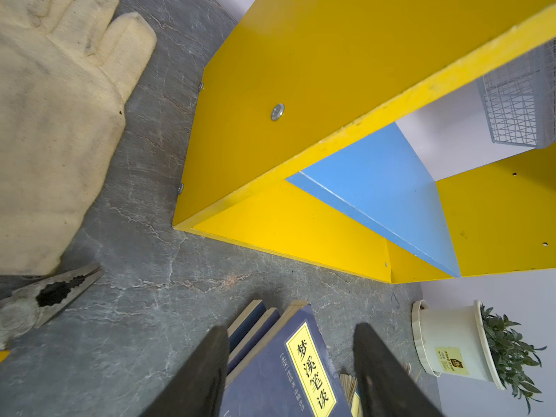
If paper is unrolled rightward across the image from beyond both, which of the cream glove near 45,74 or the label near 312,374 vanishes under it second?
the label

Pushing the cream glove near 45,74 rightward: does that bring it nearer the image centre?
yes

